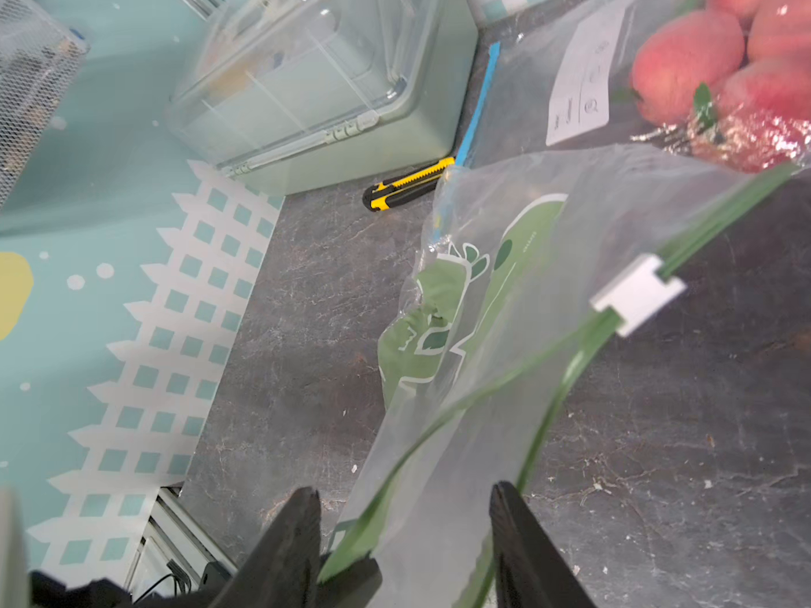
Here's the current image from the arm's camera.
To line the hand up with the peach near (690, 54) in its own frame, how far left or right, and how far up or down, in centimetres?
20.9 cm to the right, 11.0 cm up
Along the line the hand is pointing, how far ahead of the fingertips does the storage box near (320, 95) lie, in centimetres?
40.9 cm
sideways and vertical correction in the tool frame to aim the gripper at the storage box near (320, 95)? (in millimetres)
94 mm to the left, 82 mm up
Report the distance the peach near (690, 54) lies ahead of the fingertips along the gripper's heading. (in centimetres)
26.9 cm
